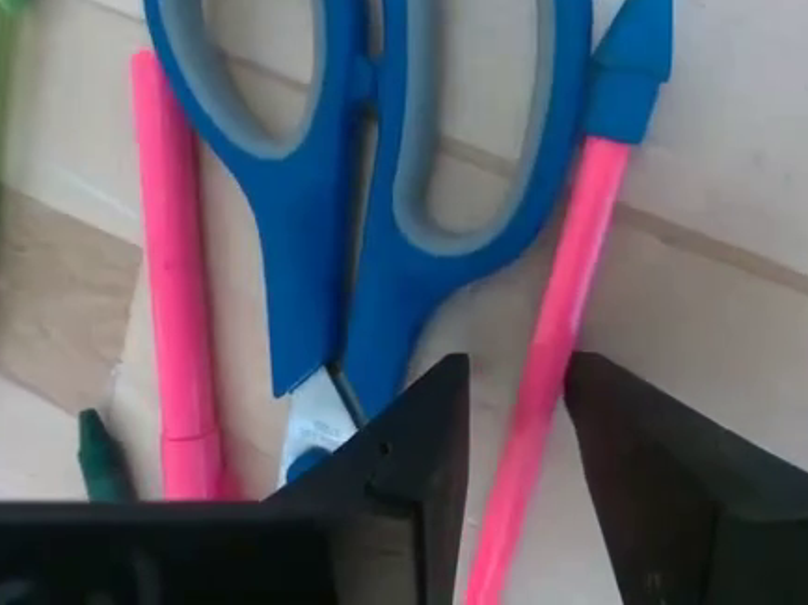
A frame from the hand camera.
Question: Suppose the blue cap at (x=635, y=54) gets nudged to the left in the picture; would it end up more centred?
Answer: Yes.

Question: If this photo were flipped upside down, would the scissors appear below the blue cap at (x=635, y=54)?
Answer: No.

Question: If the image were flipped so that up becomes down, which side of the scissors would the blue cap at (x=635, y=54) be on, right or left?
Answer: Right.

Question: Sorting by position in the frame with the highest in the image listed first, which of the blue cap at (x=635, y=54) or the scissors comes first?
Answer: The blue cap.

